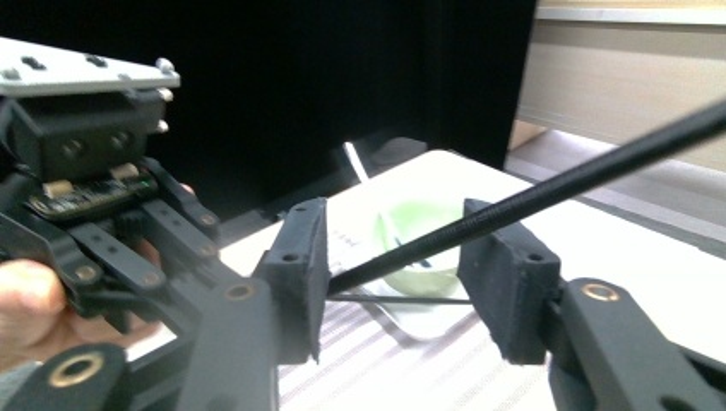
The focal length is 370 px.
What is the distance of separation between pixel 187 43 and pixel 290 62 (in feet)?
0.980

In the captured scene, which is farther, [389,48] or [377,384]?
[389,48]

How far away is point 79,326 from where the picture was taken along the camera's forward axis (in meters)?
0.191

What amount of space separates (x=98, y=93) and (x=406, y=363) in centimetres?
29.0

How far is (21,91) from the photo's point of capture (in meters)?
0.124

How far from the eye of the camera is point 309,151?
1341mm

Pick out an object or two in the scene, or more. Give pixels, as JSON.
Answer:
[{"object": "rod", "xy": [548, 184]}]

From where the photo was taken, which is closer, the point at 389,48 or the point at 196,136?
the point at 196,136

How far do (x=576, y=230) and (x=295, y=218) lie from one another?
1.443 ft

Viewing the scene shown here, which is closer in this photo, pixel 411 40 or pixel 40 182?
pixel 40 182

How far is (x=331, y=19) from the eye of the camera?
1.176 meters

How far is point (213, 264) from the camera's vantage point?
165mm

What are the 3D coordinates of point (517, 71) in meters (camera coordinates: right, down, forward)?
(0.523, -0.448, 1.244)

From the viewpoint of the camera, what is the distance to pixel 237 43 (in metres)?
1.042

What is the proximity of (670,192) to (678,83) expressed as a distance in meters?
0.530

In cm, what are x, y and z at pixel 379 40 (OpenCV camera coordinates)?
(6.0, -57.7, 130.3)

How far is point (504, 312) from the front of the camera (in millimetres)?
78

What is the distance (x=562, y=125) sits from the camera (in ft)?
5.165
